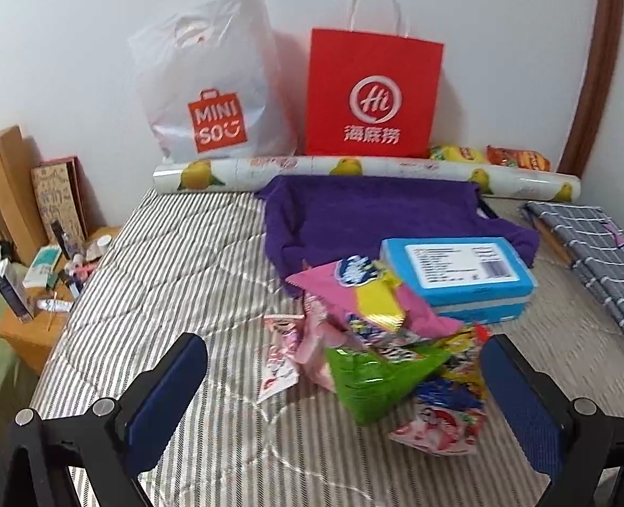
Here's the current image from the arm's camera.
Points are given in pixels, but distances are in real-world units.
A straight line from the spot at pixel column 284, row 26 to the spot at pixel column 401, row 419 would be 63.0 cm long.
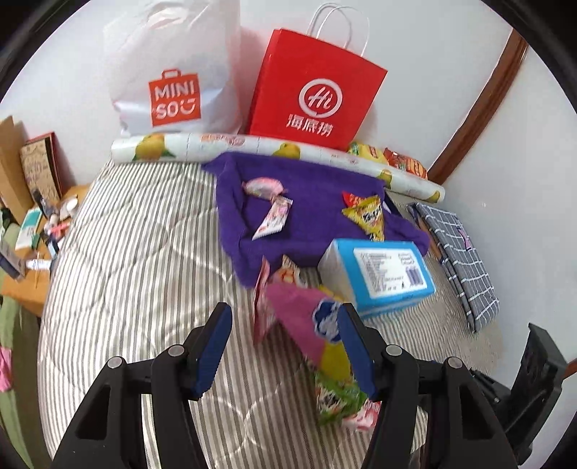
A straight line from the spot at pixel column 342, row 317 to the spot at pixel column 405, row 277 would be 18.7 cm long.
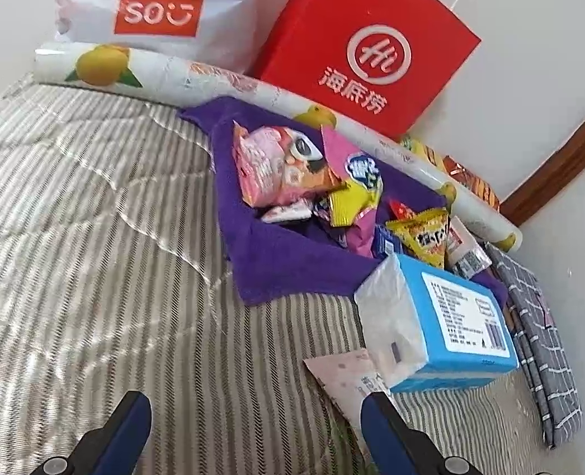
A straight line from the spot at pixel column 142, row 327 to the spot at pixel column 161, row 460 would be 7.4 cm long.
